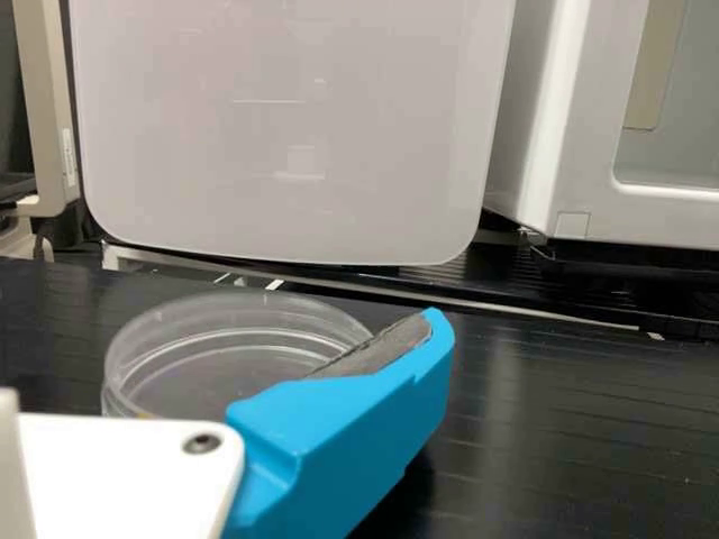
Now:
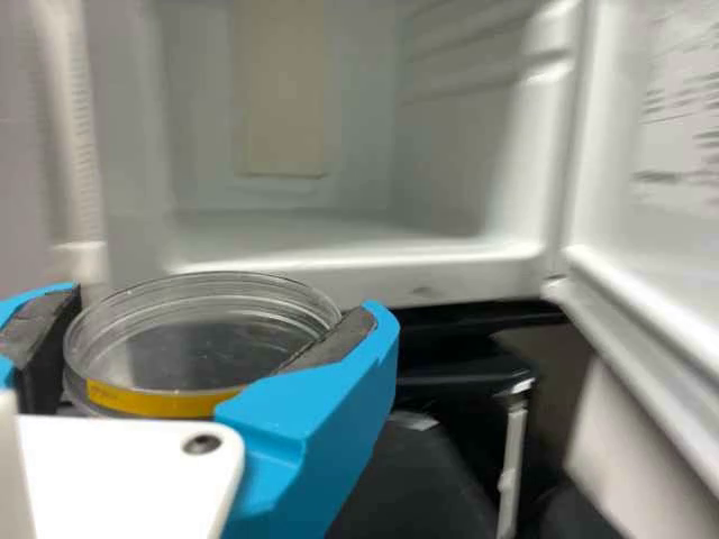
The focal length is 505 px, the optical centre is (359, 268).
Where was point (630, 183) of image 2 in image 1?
out of view
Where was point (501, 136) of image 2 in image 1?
out of view
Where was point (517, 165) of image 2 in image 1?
out of view
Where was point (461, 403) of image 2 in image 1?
out of view
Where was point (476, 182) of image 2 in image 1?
out of view
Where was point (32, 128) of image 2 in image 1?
[531, 0]
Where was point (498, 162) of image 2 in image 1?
out of view
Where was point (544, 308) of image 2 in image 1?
out of view
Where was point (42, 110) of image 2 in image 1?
out of view
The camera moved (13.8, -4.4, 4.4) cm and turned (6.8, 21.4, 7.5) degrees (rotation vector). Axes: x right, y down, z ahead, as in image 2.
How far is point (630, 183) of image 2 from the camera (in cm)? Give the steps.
Same point in image 1: out of view, so can't triangulate
Depth by eye ≈ 30.2 cm
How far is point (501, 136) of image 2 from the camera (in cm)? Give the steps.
Same point in image 1: out of view, so can't triangulate
Depth by eye ≈ 40.6 cm
